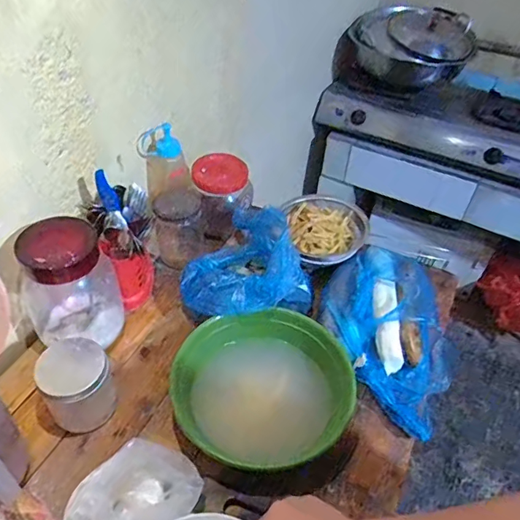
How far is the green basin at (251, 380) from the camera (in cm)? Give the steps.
Endpoints: (169, 390), (357, 390)
Real size ≈ 26.1 cm
Apparent size = 357 - 169 = 188 px
Focal length ≈ 470 px
Distance from the camera = focal length * real size / apparent size = 470 * 26.1 / 188 = 65.2 cm
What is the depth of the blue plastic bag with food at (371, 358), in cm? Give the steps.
Endpoints: (329, 277), (432, 435)
Real size ≈ 30.2 cm
Apparent size = sqrt((432 - 329)^2 + (435 - 277)^2) = 189 px
Distance from the camera = focal length * real size / apparent size = 470 * 30.2 / 189 = 75.1 cm
